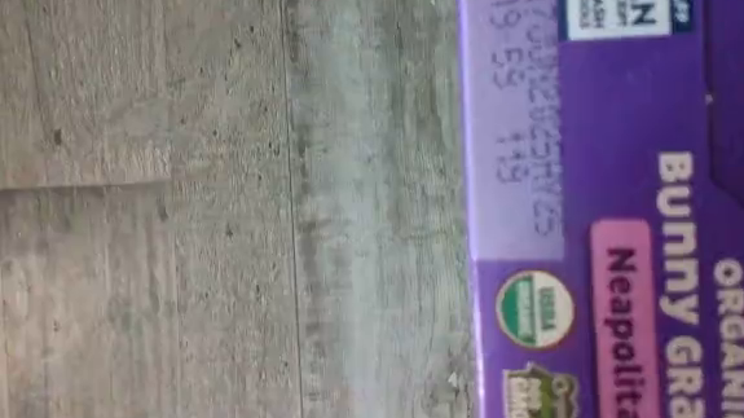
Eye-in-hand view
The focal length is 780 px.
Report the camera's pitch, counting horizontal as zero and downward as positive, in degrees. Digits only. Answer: 83
